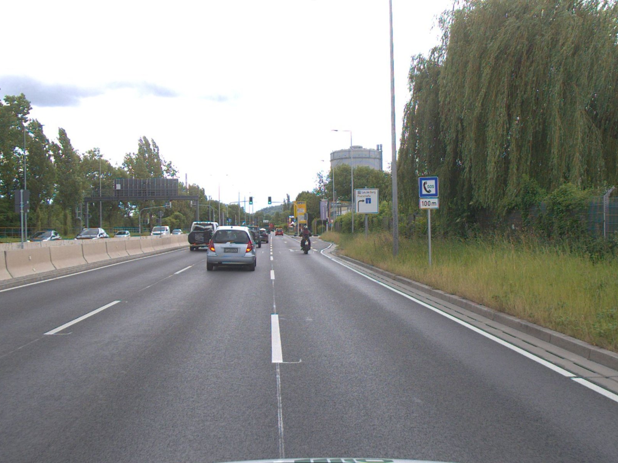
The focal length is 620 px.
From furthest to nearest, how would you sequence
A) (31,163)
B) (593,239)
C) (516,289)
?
1. (31,163)
2. (593,239)
3. (516,289)

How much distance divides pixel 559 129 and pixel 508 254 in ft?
27.4

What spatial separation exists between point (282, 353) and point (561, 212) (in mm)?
13128

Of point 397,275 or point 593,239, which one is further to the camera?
point 397,275

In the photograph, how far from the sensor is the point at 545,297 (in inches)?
397

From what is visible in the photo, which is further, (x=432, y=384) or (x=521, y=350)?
(x=521, y=350)

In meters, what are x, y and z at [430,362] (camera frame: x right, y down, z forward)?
(1.41, 1.45, 7.27)

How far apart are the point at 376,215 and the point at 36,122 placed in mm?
37474

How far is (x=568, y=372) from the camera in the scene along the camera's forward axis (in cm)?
683

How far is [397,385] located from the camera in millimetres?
6292

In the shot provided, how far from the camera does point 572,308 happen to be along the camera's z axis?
30.4ft

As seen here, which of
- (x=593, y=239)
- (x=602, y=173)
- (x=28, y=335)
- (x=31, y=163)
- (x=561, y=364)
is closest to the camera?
(x=561, y=364)

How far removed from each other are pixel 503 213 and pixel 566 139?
3.54 m

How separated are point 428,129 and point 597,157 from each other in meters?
6.66

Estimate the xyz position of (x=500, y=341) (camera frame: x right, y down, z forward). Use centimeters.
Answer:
(266, 146, 868)

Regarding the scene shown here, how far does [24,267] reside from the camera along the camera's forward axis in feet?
59.6

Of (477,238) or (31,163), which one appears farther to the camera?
(31,163)

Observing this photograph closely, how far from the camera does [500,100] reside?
2229 cm

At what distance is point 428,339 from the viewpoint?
8813mm

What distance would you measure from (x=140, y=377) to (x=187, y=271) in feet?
51.5

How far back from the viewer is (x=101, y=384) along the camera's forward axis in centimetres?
625

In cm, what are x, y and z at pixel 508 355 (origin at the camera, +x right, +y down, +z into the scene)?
(246, 146, 772)

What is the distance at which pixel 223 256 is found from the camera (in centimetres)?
2170
